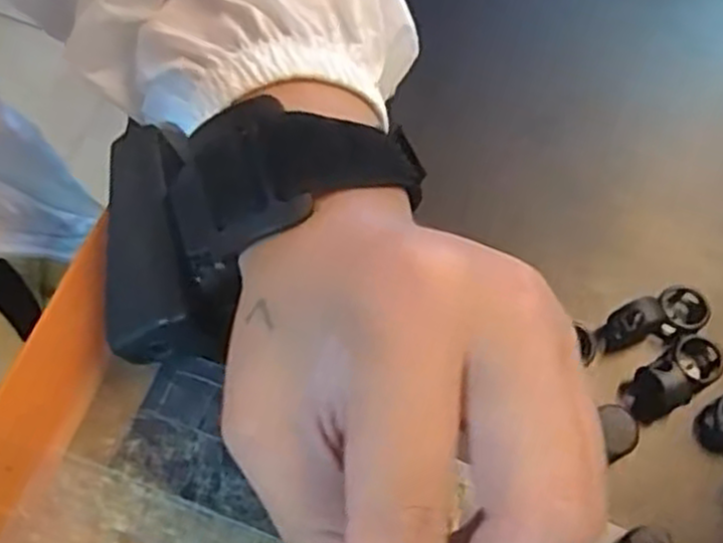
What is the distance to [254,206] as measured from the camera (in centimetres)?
19.6

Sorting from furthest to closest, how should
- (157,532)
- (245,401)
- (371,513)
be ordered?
(157,532)
(245,401)
(371,513)

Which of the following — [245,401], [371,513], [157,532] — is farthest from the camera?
[157,532]

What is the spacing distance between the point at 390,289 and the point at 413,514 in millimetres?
41

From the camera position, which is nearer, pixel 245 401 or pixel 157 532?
pixel 245 401

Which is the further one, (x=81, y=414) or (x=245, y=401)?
(x=81, y=414)

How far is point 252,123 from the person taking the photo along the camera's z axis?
19.5 centimetres

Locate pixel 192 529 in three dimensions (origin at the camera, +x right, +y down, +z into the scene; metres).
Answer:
(-0.051, 0.079, 0.223)

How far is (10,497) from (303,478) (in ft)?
0.397

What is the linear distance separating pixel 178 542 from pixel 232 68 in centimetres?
14.2

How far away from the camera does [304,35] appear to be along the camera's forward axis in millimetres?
230

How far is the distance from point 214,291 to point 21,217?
0.197 meters

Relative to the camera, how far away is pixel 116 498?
22.6 centimetres

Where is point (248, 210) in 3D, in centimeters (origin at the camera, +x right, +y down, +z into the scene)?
(-2.9, -1.6, 19.7)

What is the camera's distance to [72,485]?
0.227 m

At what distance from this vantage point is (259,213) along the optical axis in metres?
0.195

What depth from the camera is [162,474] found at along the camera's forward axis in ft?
0.751

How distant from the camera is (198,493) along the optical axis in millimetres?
227

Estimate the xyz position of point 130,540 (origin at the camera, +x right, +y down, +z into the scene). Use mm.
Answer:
(-69, 81, 221)

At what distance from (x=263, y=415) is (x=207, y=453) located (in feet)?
0.274

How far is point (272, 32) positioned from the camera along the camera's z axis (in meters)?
0.228

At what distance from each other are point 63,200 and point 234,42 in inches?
9.36

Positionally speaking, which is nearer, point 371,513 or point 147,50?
point 371,513
